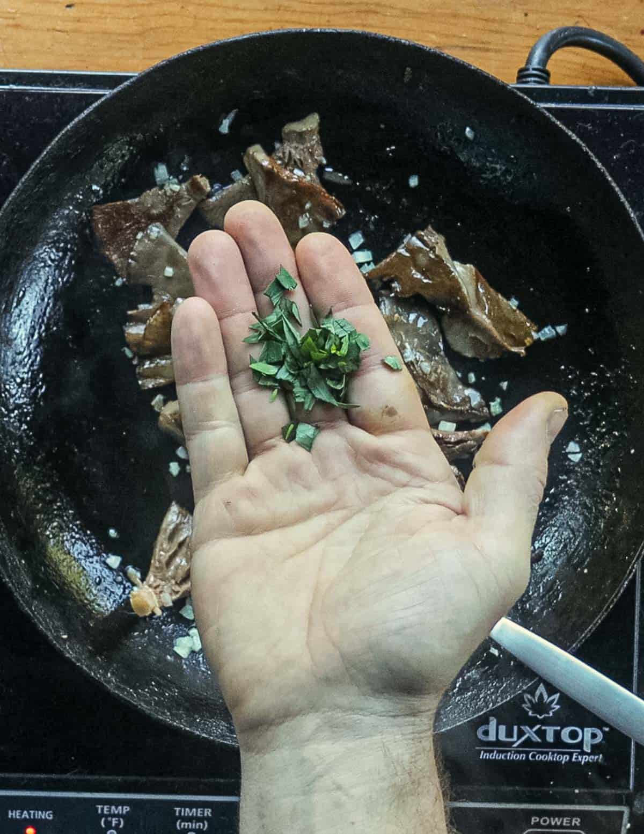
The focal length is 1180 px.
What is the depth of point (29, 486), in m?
0.502
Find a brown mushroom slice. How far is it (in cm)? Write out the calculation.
Location: (455, 296)
Edge pixels: (396, 249), (524, 353)
Size in pixels = √((524 − 396)² + (353 − 249)²) = 165 px
True size ≈ 7.0 cm
Depth = focal length × true size / size in pixels = 1180 × 7.0 / 165 = 50.1 cm
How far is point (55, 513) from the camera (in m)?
0.507
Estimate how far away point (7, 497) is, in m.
0.494
